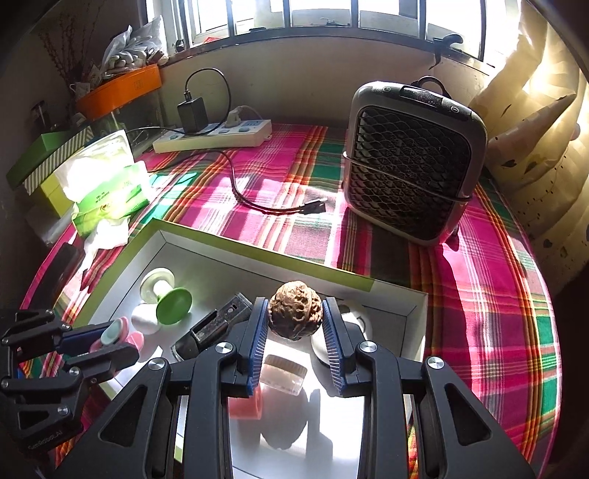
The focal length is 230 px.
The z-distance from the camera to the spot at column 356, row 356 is 7.6 cm.
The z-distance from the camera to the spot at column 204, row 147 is 36.2 cm.
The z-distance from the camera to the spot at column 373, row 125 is 14.6 cm.
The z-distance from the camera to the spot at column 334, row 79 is 36.6 cm.
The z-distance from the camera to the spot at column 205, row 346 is 12.4 cm.
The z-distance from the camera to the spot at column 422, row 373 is 6.3 cm.
